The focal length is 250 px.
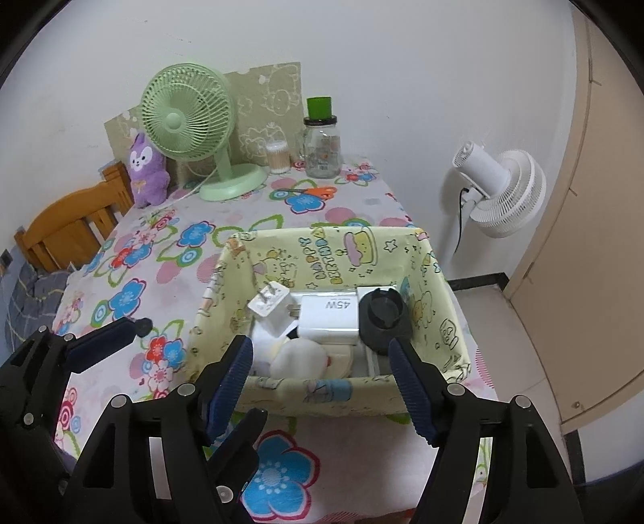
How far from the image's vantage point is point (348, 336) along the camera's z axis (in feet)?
0.721

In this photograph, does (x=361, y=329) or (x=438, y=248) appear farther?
(x=438, y=248)

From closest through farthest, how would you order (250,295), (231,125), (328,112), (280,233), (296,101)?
(280,233), (250,295), (231,125), (328,112), (296,101)

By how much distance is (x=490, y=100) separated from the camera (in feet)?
1.572

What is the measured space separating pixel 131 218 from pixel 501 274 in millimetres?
1661

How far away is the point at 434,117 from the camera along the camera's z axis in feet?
1.794

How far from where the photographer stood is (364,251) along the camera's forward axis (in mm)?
246

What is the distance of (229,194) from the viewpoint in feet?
1.647

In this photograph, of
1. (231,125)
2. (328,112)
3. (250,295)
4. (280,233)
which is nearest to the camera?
(280,233)

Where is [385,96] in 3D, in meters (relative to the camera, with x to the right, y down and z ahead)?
(0.172, -0.470, 0.510)

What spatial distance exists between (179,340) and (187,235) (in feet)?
0.769

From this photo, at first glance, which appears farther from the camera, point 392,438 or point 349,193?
point 349,193

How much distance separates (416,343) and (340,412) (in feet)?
0.317

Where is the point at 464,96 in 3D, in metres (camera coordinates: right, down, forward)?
(0.420, -0.523, 0.485)

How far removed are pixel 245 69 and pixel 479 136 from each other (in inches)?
27.81

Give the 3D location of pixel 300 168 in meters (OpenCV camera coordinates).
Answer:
(-0.051, -0.274, 0.588)

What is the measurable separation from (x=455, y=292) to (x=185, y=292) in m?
1.273

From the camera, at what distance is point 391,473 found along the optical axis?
0.528 ft

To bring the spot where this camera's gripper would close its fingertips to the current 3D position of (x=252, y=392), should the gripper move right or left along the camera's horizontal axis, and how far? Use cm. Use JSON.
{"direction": "left", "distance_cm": 4.2}

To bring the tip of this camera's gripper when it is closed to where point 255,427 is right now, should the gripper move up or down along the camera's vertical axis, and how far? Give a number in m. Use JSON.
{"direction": "down", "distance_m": 0.027}

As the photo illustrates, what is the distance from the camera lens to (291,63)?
43.4 centimetres

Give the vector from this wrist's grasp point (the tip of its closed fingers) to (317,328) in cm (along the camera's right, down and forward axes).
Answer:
(-0.3, 1.1, 9.3)

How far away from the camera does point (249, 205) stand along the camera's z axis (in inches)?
18.62

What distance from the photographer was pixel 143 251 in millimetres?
406

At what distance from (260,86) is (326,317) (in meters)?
0.583

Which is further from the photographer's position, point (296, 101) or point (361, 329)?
point (296, 101)

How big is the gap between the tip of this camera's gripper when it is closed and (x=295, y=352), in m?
0.094
